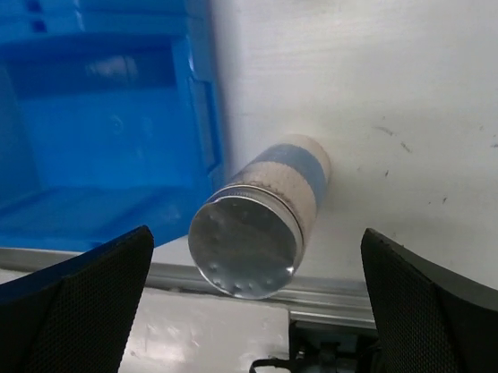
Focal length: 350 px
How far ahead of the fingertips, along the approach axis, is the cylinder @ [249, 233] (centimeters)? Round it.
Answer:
1 cm
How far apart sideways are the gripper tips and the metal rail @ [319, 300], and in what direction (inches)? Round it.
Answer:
right: 2 in
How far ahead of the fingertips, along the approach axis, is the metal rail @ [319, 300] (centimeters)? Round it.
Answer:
6 cm
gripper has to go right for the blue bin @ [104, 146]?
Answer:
no
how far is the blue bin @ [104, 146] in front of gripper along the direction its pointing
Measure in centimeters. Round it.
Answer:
17 cm
